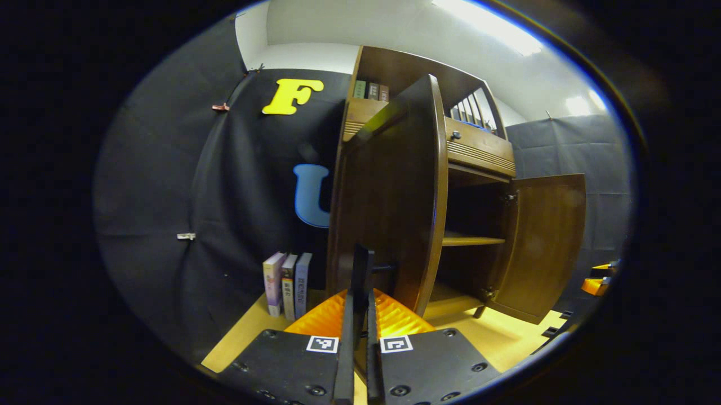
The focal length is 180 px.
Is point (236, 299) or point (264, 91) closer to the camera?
point (236, 299)

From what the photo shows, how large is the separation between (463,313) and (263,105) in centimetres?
145.6

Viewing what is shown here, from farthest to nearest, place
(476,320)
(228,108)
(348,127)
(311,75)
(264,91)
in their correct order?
1. (311,75)
2. (264,91)
3. (228,108)
4. (476,320)
5. (348,127)

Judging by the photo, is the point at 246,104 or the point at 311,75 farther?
the point at 311,75

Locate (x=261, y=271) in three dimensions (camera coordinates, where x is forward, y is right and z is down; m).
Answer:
(0.725, -0.474, 0.367)

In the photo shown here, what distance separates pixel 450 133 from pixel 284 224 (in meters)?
0.765

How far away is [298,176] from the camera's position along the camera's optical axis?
0.787 meters

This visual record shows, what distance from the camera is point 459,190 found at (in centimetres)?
75.5

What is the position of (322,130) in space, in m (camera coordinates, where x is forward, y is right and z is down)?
(0.817, -0.182, -0.423)

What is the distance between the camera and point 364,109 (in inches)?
15.34

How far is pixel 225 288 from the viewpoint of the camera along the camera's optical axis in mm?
625

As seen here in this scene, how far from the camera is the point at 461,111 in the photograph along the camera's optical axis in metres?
0.823

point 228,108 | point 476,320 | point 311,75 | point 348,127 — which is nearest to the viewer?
point 348,127

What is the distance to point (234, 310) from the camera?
0.619 meters

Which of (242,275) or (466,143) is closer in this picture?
(466,143)

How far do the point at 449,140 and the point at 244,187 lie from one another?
0.824 m

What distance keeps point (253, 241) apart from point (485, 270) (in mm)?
987

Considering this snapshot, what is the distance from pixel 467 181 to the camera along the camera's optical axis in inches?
23.13

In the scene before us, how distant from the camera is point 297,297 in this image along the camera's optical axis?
488mm

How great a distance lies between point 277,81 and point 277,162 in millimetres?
609

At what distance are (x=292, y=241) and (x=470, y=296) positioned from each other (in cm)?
82.0

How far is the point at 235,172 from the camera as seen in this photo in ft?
2.235

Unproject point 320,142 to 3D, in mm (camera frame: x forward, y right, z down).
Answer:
(815, -186, -347)
